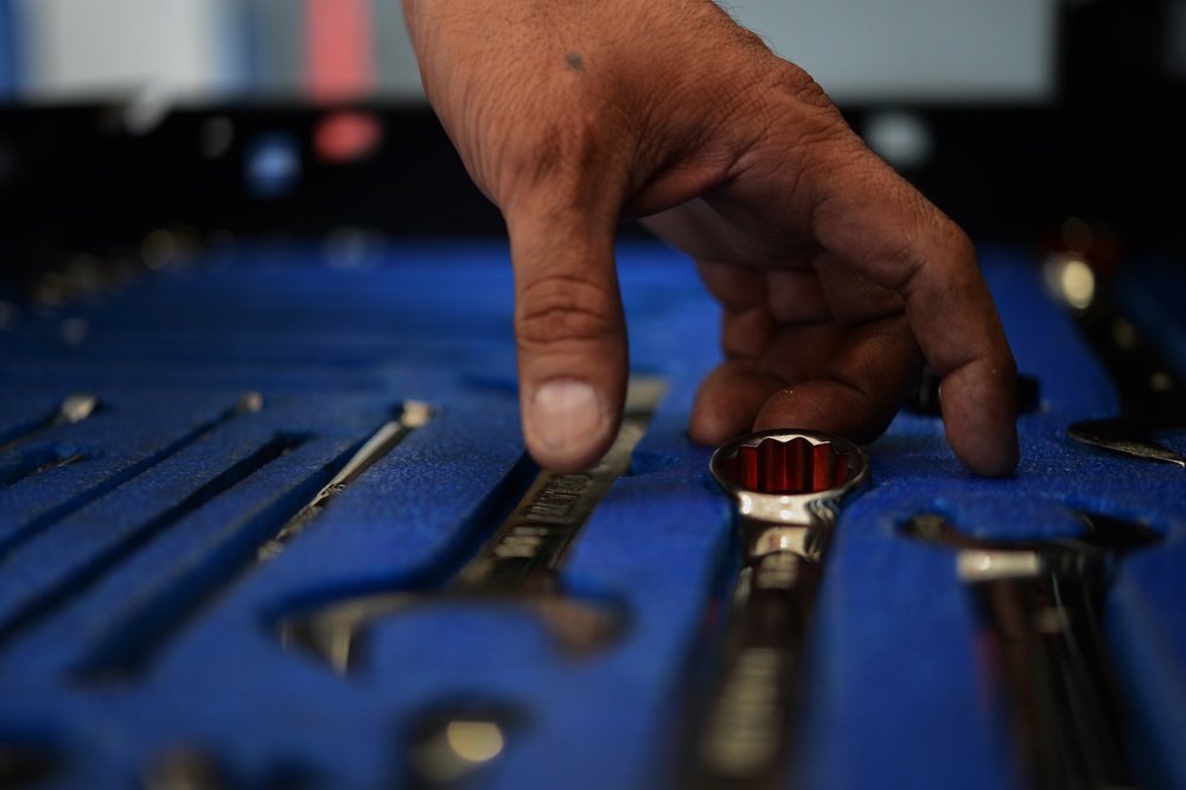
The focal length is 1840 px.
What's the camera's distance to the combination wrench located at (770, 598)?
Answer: 31.7 cm
